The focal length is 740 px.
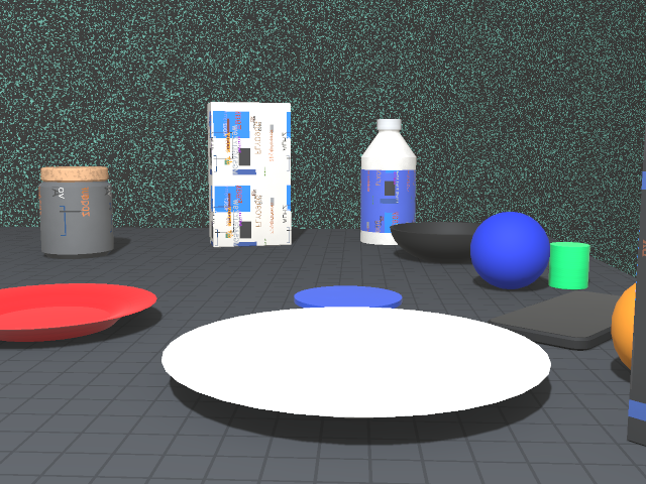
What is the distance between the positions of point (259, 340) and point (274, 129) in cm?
49.1

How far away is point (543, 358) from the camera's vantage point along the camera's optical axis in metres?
0.375

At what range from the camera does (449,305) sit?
1.878 feet

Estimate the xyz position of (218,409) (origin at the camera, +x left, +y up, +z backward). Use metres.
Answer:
(0.049, -0.079, -0.346)

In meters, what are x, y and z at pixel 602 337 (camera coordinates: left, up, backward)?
(-0.174, -0.059, -0.458)

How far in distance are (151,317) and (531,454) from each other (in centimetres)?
31.4

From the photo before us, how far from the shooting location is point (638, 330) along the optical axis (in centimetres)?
30.2

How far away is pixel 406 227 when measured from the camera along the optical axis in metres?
0.838

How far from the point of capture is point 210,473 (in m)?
0.279

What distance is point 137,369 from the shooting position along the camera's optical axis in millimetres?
407

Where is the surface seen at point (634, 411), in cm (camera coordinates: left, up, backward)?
(-13.0, -7.1, -30.6)

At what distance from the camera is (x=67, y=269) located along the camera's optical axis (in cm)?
72.9

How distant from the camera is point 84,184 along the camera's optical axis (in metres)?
0.787

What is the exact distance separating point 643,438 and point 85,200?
63.1 centimetres

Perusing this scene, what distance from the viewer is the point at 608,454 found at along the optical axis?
297 mm

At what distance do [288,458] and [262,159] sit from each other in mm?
626
